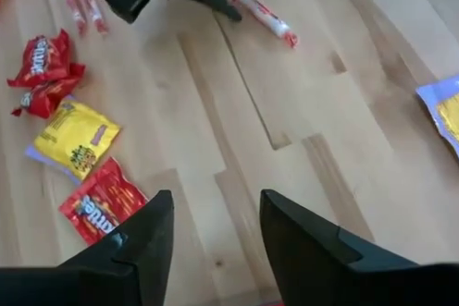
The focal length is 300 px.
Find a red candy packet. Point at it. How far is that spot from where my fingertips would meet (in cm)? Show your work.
Where the fingertips would meet: pixel (225, 207), depth: about 10.9 cm
Red candy packet: pixel (107, 199), depth: about 28.0 cm
Forward = object depth - fingertip depth = 28.0 - 10.9 = 17.1 cm
Right of the fingertips: about -9.3 cm
Down from the fingertips: about 2.1 cm
Total distance = sqrt(forward^2 + right^2 + down^2) = sqrt(17.1^2 + (-9.3)^2 + 2.1^2) = 19.6 cm
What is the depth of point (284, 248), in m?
0.088
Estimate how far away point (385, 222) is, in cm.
23.1
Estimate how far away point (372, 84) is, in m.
0.258
